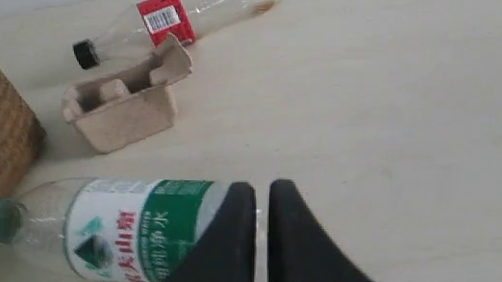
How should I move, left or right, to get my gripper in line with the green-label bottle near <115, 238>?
For the green-label bottle near <115, 238>, it's left.
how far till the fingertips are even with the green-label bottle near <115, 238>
That'd be 5.2 inches.
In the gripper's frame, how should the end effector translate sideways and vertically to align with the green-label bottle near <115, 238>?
Go 3.3 inches left and 4.3 inches down.
